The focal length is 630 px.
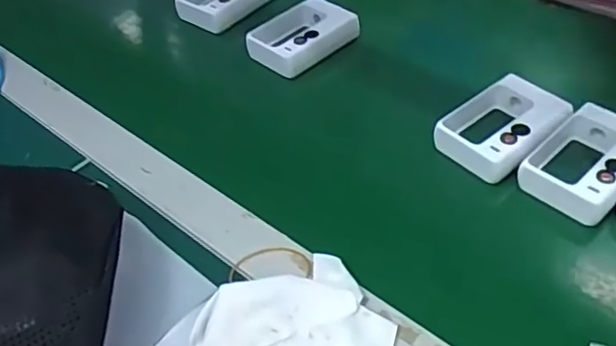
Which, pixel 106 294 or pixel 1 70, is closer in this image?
pixel 106 294

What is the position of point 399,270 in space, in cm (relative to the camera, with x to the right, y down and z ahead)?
(9.1, 9.6, 61.7)

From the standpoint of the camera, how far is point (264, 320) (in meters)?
0.383

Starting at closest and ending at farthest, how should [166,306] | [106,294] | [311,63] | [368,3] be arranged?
[106,294]
[166,306]
[311,63]
[368,3]

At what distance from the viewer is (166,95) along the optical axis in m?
0.641

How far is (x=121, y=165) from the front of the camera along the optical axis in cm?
50.3

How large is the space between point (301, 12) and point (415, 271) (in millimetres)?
282

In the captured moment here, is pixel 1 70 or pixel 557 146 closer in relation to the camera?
pixel 557 146

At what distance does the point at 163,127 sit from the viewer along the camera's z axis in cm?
56.2

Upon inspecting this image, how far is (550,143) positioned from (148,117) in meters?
0.346

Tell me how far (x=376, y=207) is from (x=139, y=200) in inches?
9.42

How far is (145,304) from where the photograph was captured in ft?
1.351

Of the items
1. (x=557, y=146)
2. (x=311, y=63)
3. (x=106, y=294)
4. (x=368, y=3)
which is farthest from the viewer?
(x=368, y=3)

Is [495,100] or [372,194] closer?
[495,100]

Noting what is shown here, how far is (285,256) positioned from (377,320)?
0.082 metres

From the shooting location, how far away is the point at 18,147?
0.519 metres

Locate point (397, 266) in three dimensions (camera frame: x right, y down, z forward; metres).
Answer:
(0.088, 0.092, 0.616)

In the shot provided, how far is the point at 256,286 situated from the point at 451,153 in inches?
7.22

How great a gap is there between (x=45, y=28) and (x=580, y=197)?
1.139m

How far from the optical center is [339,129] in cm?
59.9

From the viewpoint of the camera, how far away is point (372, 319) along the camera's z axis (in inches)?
15.20

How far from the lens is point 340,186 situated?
0.593 m

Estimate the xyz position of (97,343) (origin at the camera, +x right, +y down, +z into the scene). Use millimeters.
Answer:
(-115, 94, 352)
